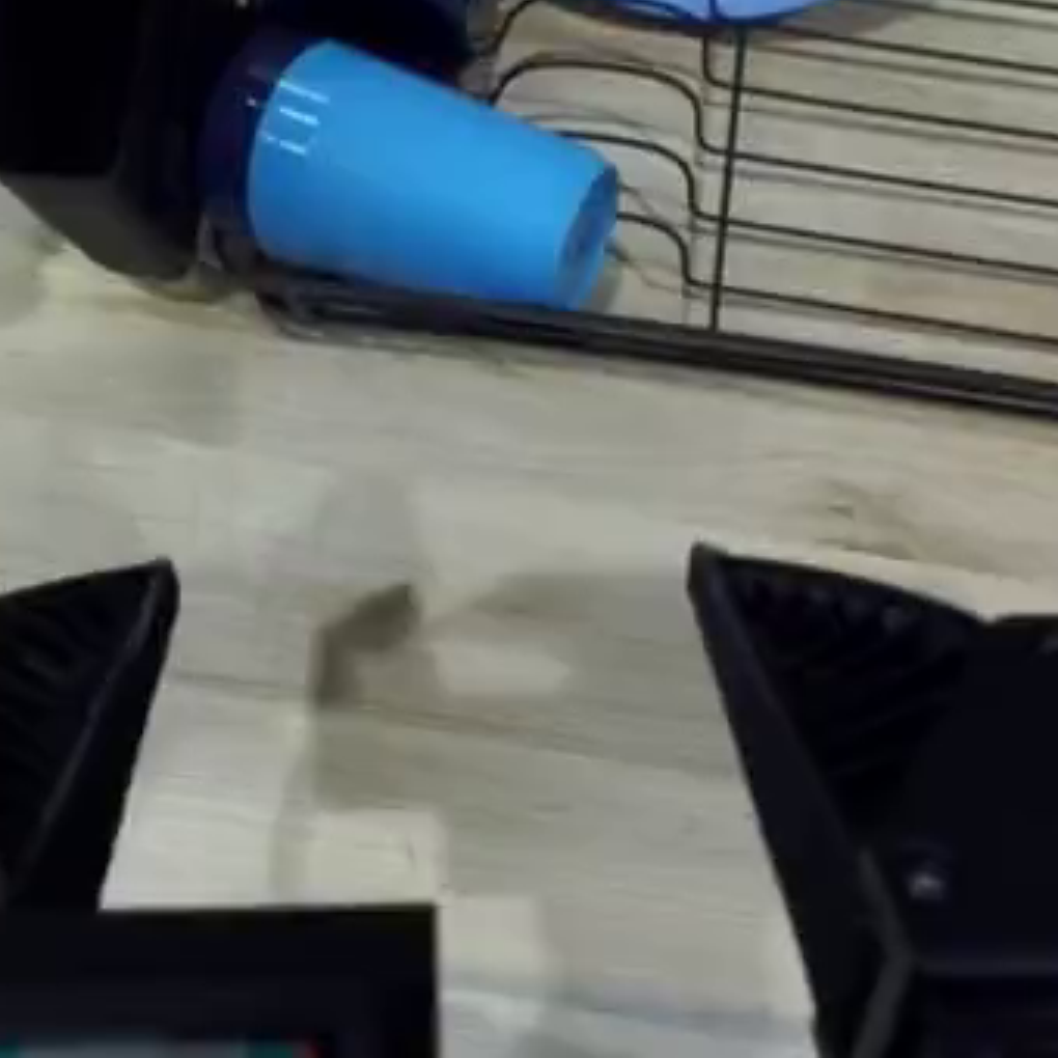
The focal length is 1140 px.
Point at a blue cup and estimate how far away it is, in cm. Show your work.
Position in the image: (399, 188)
Edge pixels: (205, 126), (612, 227)
Size in the image = √((612 - 205)² + (227 - 126)²) = 419 px
Physical size ≈ 13.3 cm
Distance from the camera = focal length · physical size / size in the image = 1140 · 13.3 / 419 = 36.2 cm
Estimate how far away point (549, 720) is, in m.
0.423
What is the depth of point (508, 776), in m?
0.420
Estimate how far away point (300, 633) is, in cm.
42.8
